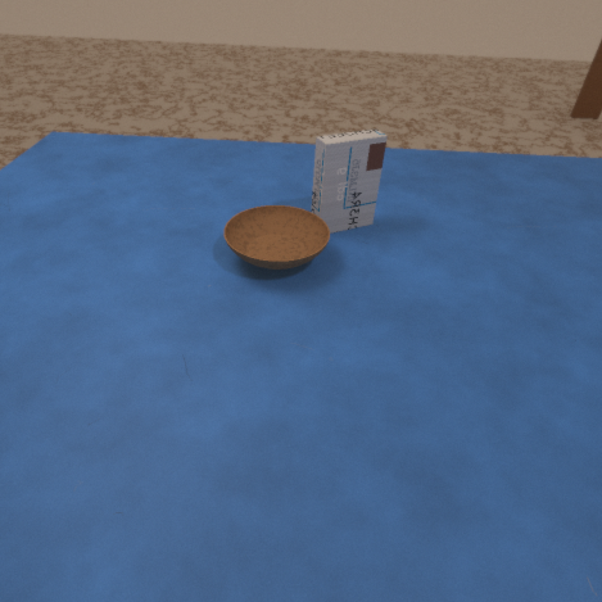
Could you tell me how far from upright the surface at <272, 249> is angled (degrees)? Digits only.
90

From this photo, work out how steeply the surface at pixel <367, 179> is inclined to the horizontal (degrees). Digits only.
90

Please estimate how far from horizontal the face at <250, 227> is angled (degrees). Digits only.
43

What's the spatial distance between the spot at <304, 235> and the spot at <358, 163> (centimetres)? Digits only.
8.3

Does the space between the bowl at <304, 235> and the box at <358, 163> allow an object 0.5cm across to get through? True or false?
true

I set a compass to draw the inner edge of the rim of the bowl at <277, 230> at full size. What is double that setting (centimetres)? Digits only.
9.2

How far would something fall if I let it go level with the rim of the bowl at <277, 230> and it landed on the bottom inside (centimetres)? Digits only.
2.1

